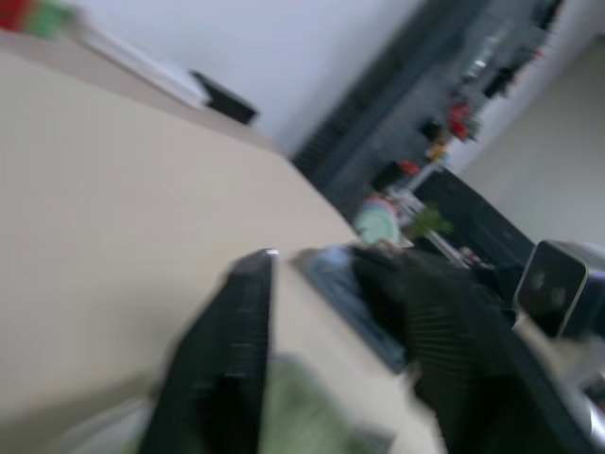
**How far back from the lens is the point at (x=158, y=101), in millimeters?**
Estimated at 531mm.

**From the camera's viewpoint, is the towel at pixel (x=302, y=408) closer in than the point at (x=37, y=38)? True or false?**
true

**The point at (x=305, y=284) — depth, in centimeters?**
Maybe 40.8cm.

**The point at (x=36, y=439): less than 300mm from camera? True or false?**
true

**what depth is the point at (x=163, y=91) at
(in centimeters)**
58.2cm from the camera.

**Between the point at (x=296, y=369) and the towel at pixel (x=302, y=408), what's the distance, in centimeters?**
They're about 3.1cm apart.

